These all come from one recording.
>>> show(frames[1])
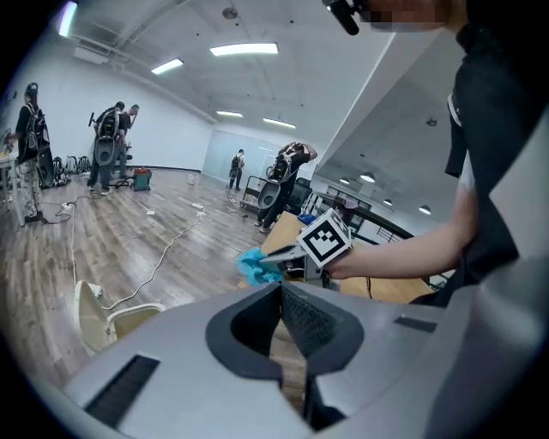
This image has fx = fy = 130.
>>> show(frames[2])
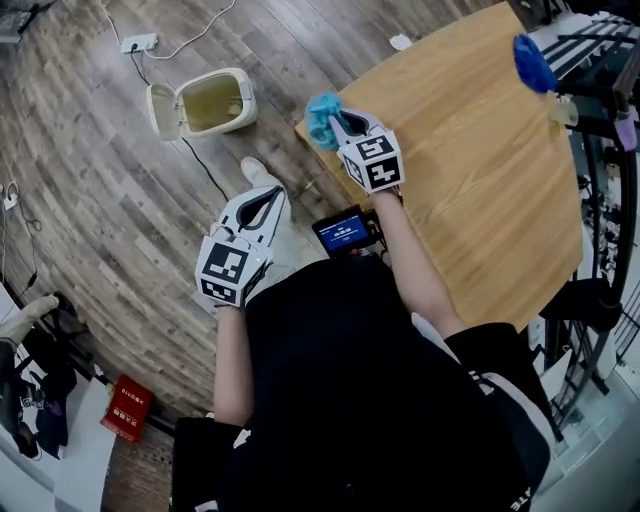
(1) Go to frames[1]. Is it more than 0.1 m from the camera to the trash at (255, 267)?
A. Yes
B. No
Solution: A.
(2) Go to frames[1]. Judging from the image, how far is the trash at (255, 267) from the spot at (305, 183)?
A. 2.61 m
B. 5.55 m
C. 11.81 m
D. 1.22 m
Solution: A.
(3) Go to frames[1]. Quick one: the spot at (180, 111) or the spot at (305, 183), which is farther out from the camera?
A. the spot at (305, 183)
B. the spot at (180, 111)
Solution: B.
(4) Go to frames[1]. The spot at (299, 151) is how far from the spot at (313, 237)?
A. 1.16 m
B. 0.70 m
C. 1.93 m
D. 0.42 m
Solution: C.
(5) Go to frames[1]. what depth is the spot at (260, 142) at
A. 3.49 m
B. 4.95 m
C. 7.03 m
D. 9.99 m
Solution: B.
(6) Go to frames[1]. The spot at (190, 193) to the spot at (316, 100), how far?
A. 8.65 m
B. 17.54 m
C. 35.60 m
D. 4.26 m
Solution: D.
